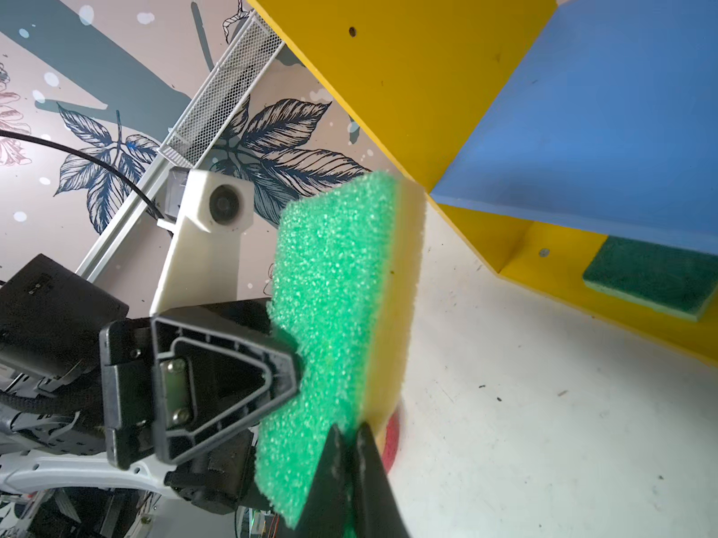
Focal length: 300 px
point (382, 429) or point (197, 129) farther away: Point (197, 129)
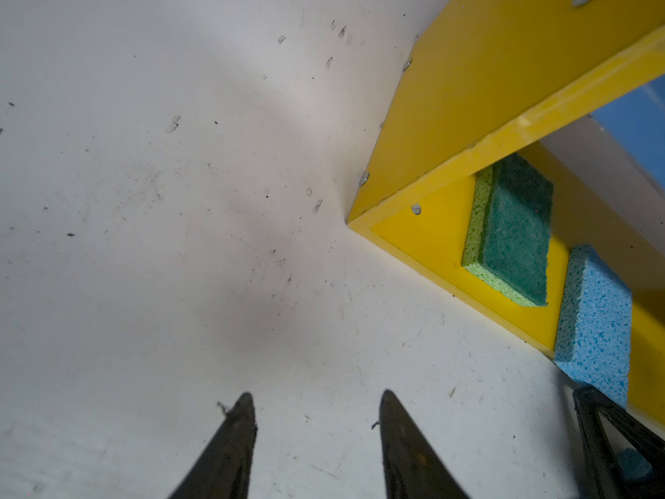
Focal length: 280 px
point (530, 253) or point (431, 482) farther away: Point (530, 253)
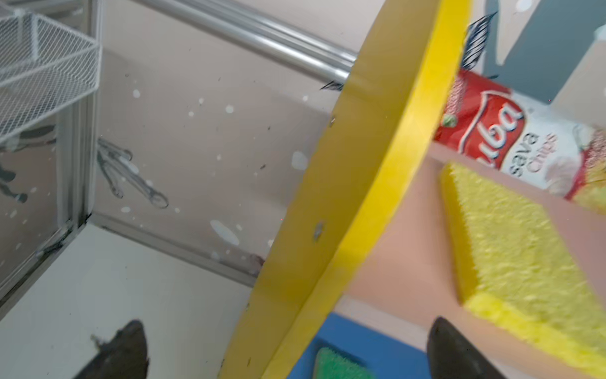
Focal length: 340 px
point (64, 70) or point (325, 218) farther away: Point (64, 70)
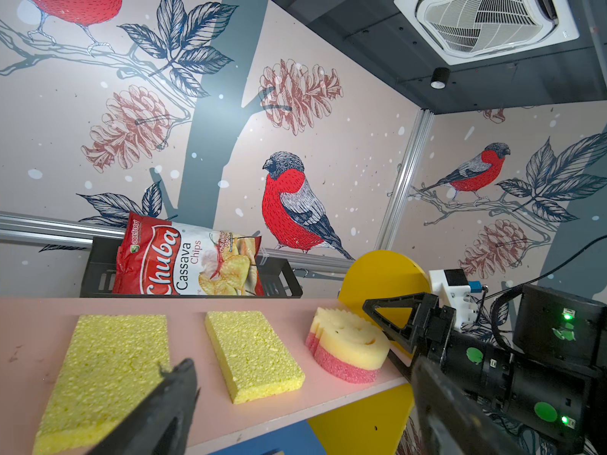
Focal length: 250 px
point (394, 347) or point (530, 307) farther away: Point (394, 347)
